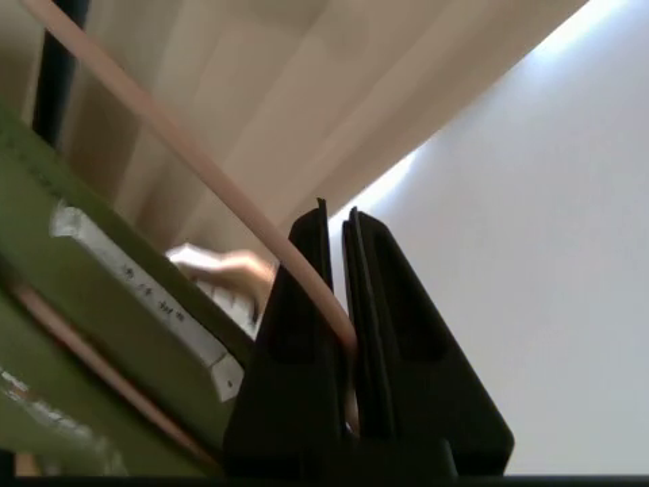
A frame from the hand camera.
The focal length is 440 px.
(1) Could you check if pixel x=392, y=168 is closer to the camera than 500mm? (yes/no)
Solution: No.
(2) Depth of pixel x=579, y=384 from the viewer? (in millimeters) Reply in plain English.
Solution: The distance from the camera to pixel x=579, y=384 comes out to 765mm.
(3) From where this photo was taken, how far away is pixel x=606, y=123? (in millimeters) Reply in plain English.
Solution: Pixel x=606, y=123 sits 745mm from the camera.
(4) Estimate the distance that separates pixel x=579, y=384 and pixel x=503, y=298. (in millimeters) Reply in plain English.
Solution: The 3D distance between pixel x=579, y=384 and pixel x=503, y=298 comes to 190mm.
